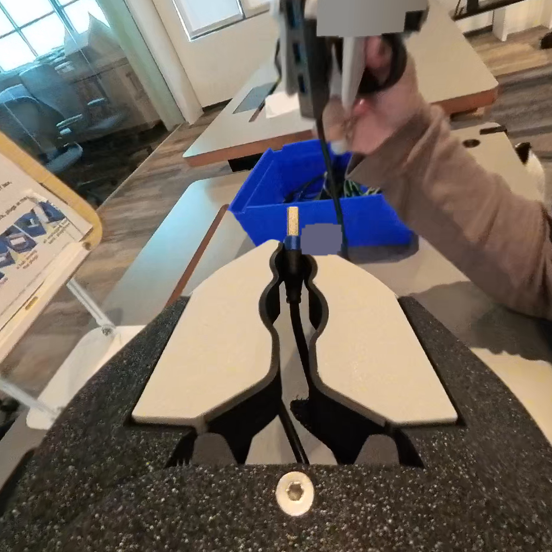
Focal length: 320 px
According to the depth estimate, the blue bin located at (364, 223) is 47.0 cm from the camera.
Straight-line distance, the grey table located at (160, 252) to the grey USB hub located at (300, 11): 62.5 cm.
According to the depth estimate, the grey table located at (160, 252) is 71.4 cm from the camera.
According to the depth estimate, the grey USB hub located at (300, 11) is 15.0 cm from the camera.
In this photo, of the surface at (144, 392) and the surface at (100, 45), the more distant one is the surface at (100, 45).
